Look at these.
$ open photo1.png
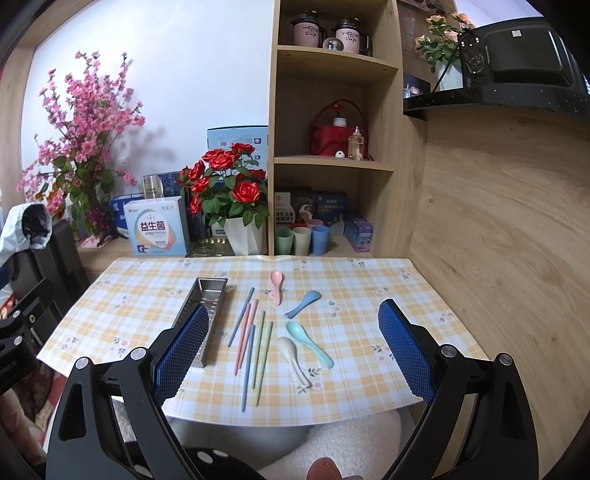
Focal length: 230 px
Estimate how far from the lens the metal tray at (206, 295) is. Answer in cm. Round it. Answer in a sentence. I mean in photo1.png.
Its depth is about 61 cm.
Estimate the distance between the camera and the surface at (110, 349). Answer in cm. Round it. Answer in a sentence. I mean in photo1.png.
The surface at (110, 349) sits about 38 cm away.
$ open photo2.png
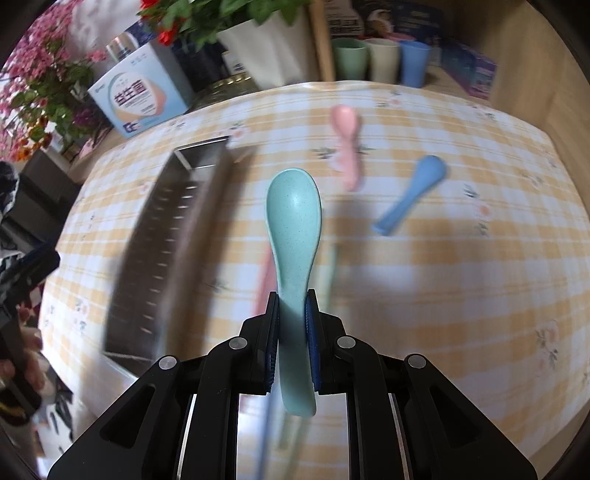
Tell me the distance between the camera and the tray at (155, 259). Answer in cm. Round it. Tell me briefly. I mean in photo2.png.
Roughly 24 cm from the viewpoint.
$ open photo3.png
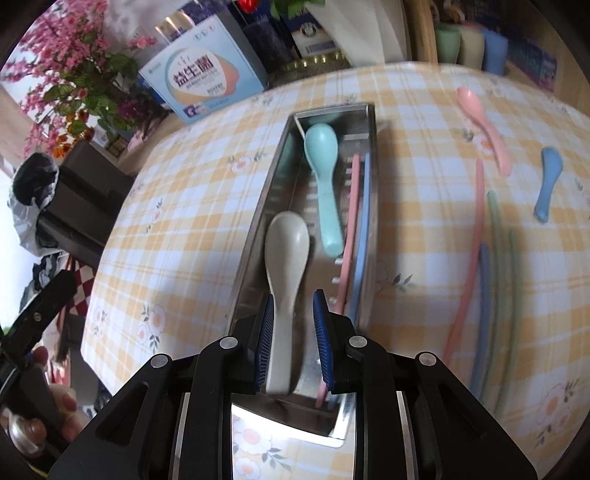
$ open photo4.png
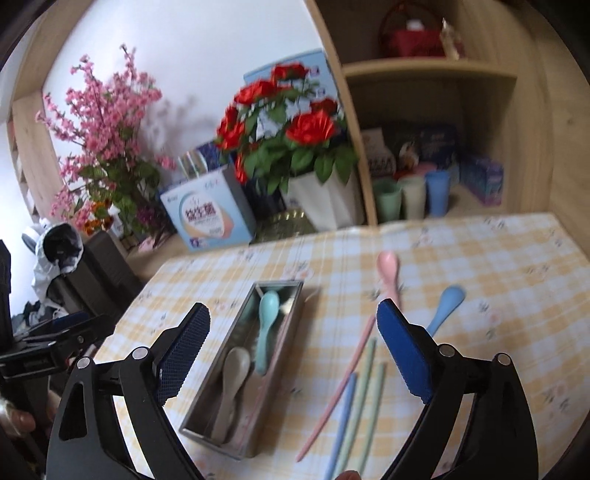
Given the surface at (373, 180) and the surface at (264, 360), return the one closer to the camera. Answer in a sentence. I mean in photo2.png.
The surface at (264, 360) is closer.
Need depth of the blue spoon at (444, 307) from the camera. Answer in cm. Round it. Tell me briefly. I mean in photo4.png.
Maybe 26 cm.
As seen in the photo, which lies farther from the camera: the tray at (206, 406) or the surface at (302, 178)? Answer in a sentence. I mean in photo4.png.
The surface at (302, 178) is further.
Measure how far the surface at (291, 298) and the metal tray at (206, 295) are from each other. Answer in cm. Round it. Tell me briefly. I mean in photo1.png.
Estimated: 24 cm.
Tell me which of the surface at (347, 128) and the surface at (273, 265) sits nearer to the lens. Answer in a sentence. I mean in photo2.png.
It looks like the surface at (273, 265) is nearer.
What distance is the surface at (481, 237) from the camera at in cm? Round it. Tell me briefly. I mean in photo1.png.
Maybe 45 cm.
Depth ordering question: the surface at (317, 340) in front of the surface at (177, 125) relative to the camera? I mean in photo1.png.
Yes
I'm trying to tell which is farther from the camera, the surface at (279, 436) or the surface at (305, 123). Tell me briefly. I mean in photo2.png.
The surface at (305, 123).
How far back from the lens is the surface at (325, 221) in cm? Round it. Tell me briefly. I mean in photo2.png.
Somewhere near 22 cm.
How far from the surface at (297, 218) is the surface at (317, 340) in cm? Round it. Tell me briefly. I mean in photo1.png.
Roughly 59 cm in a straight line.
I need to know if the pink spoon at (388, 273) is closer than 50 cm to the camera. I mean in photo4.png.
Yes
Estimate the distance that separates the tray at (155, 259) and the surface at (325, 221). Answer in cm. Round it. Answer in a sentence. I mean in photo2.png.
They're about 20 cm apart.
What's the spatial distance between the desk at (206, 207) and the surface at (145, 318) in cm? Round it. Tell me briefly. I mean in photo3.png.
17 cm or so.
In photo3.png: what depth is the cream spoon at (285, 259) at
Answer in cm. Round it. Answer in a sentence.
The camera is 18 cm from the cream spoon at (285, 259).
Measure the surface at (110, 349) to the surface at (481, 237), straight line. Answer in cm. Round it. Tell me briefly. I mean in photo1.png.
About 98 cm apart.
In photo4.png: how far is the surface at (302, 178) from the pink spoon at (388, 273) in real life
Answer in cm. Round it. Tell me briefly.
About 25 cm, straight-line.
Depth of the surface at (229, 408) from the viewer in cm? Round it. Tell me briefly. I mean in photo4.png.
Approximately 23 cm.
